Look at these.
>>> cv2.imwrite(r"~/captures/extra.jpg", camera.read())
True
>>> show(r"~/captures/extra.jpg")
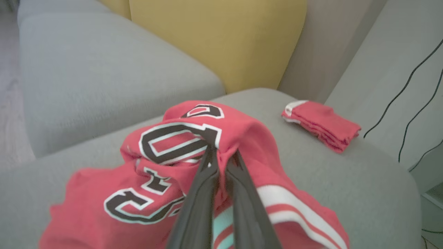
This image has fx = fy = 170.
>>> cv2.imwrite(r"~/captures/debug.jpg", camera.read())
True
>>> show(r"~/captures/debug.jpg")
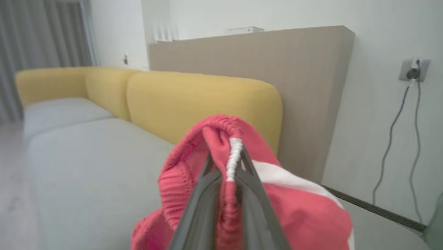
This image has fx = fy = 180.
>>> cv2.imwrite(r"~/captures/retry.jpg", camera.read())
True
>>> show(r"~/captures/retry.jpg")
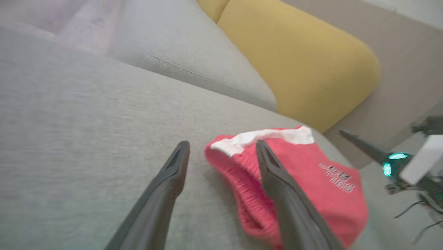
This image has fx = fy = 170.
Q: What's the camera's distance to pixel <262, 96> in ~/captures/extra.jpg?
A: 523 mm
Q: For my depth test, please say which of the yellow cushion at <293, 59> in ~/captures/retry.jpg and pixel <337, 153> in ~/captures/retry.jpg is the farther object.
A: The yellow cushion at <293, 59> in ~/captures/retry.jpg
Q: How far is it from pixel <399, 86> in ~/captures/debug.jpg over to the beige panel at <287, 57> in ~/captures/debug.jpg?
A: 500 mm
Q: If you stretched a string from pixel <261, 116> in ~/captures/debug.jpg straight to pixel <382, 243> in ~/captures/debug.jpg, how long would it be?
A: 512 mm
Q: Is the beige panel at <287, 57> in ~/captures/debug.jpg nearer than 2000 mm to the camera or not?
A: Yes
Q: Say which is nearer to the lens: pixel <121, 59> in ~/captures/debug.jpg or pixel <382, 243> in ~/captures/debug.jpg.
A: Pixel <382, 243> in ~/captures/debug.jpg
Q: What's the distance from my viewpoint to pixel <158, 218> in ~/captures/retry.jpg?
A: 60 mm
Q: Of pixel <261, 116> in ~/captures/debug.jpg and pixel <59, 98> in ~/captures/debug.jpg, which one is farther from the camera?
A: Pixel <59, 98> in ~/captures/debug.jpg
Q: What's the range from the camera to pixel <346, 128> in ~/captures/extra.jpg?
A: 385 mm
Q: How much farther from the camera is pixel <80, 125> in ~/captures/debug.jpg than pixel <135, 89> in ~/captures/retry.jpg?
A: 991 mm
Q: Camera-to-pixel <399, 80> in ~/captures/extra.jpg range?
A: 701 mm
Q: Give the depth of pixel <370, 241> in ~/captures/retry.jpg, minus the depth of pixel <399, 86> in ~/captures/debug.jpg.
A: -505 mm
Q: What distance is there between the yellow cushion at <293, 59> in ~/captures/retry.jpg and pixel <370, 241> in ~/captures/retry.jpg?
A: 679 mm
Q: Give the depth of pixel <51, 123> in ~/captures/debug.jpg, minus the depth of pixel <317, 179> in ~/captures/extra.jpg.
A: 941 mm
